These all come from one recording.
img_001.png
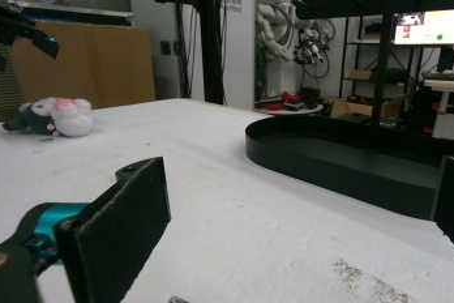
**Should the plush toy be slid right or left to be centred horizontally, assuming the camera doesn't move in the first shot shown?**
Right.

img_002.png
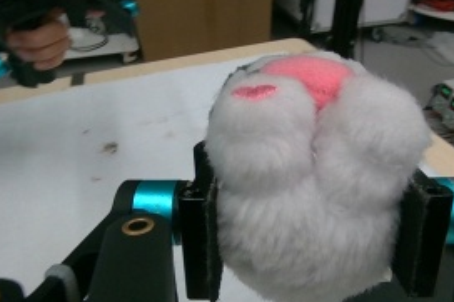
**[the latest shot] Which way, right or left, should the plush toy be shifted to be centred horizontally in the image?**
Left.

